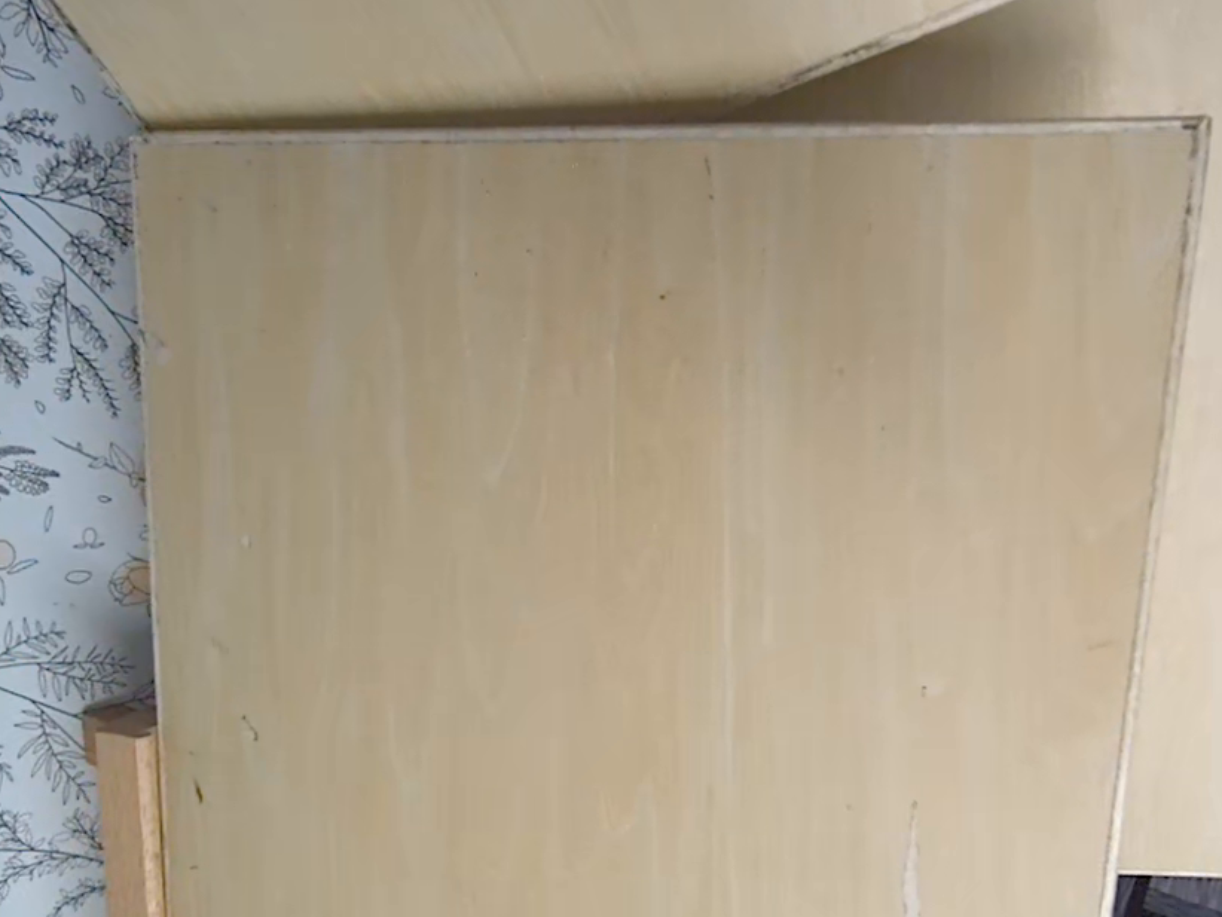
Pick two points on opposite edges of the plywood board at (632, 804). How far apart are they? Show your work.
Real span ~ 29.5 cm
Edges: (167, 810), (1114, 799)
Span in the image = sqrt((1114 - 167)**2 + (810 - 799)**2) = 947 px
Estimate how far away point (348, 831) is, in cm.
32.4
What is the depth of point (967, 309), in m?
0.25
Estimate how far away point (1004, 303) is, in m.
0.25
